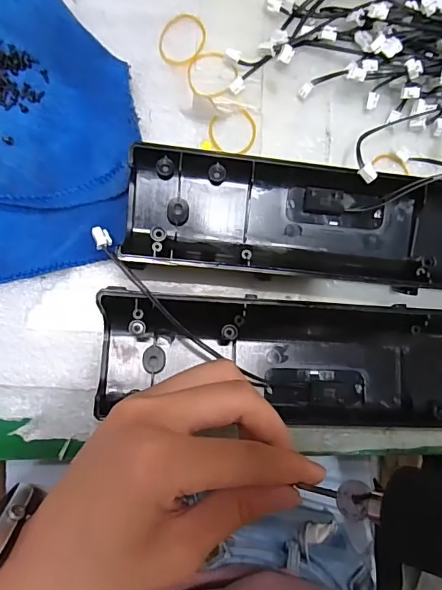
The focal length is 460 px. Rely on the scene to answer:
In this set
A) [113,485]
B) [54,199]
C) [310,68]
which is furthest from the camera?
[310,68]

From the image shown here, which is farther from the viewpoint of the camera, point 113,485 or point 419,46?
point 419,46

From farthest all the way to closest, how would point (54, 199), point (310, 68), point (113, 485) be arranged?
1. point (310, 68)
2. point (54, 199)
3. point (113, 485)

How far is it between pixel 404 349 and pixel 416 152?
12.9cm

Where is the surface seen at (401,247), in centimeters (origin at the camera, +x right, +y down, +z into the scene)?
(11.5, -3.0, 28.9)

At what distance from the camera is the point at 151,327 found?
26.9 cm

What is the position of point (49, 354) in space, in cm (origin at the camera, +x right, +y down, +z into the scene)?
(-9.6, 3.4, 26.4)

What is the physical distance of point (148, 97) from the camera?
0.940 feet

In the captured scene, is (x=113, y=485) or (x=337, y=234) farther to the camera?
(x=337, y=234)

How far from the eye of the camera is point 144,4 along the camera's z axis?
0.961 ft

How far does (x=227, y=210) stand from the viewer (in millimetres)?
282

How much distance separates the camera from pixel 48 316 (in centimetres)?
26.8

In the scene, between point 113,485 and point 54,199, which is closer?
point 113,485

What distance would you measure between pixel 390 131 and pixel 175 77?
0.460 ft

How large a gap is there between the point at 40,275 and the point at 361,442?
217mm

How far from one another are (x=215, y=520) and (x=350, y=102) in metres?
0.257

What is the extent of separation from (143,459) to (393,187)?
218mm

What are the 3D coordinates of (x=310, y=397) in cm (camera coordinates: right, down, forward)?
(5.4, 6.2, 27.0)

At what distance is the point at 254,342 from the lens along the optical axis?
276mm

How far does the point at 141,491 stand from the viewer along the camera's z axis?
160 mm

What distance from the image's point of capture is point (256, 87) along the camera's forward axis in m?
0.295

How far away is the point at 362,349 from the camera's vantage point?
11.18 inches

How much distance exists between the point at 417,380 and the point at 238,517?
0.497 ft
